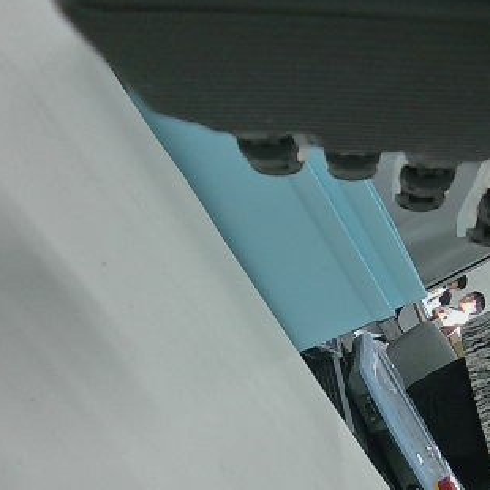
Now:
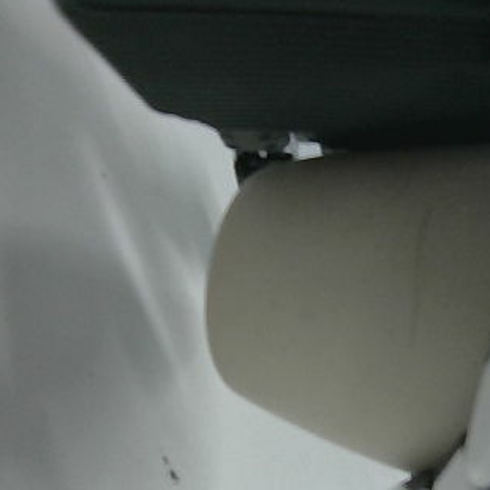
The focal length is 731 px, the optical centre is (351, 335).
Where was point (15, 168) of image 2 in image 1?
out of view
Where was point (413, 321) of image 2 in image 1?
out of view
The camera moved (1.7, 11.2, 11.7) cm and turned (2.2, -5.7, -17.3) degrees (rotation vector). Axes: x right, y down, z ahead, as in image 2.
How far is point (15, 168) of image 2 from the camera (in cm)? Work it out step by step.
Same point in image 1: out of view, so can't triangulate
Estimated depth ≈ 17.6 cm
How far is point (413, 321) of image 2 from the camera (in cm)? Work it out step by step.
Same point in image 1: out of view, so can't triangulate
Estimated depth ≈ 10.5 cm
